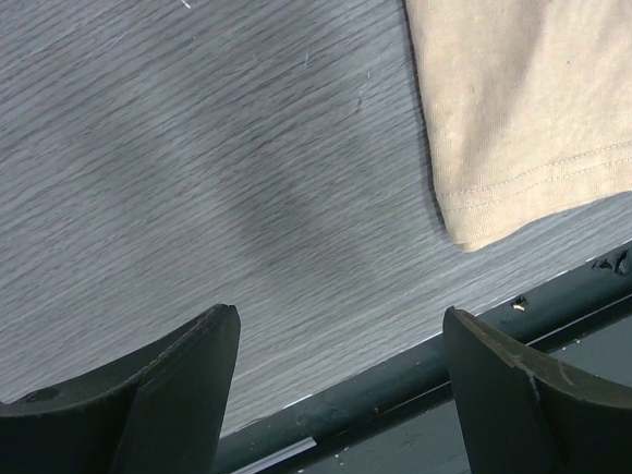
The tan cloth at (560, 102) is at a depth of 167mm.
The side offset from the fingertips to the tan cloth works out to 87mm to the right.
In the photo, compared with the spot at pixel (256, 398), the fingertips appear higher.
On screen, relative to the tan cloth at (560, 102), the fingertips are lower.
